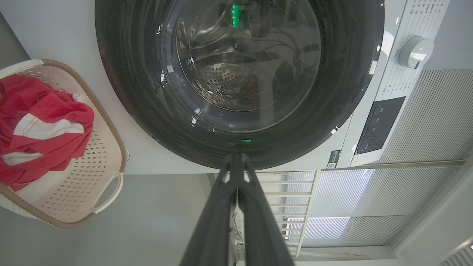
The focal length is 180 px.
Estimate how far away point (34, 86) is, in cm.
28.0
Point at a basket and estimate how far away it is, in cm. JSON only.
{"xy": [56, 200], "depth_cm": 35.8}
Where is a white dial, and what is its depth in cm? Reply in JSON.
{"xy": [418, 48], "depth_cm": 29.9}
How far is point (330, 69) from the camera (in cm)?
32.1
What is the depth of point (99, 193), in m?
0.39
